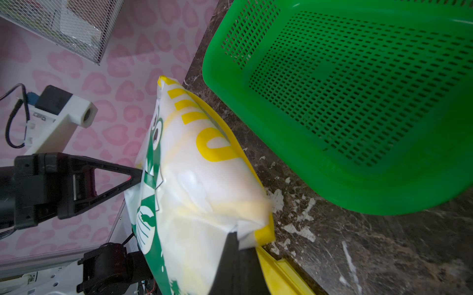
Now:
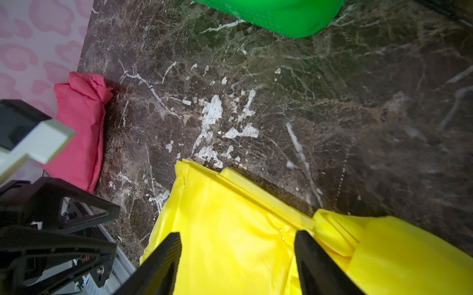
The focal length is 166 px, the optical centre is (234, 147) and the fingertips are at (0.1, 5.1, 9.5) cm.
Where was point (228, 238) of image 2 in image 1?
out of view
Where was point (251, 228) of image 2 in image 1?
out of view
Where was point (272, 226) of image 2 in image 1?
out of view
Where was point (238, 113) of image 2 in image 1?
[298, 213]
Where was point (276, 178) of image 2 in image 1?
[328, 287]
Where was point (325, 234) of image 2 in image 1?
out of view
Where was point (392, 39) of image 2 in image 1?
[452, 208]
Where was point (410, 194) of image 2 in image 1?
out of view
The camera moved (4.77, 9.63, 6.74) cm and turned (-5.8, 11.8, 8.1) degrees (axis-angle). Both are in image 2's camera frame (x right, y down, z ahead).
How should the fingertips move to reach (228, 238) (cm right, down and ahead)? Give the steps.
Match in image 1: out of view, so can't triangulate
Depth ≈ 18.4 cm
Right of the camera ≈ -0.6 cm
Down from the camera ≈ 9.4 cm
Offset = (right, down, depth) - fingertips = (-0.6, 9.4, 18.4) - (0.1, 5.1, 9.5) = (-0.7, 4.3, 8.9) cm
Between the fingers? no
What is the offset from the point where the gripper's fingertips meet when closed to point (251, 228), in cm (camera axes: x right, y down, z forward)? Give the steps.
Match in image 1: out of view, so can't triangulate
Depth ≈ 17.4 cm
Right of the camera ≈ 1.8 cm
Down from the camera ≈ 7.9 cm
Offset = (right, down, depth) - fingertips = (1.8, 7.9, 17.4) - (0.1, 5.1, 9.5) = (1.7, 2.8, 7.9) cm
Between the fingers? no
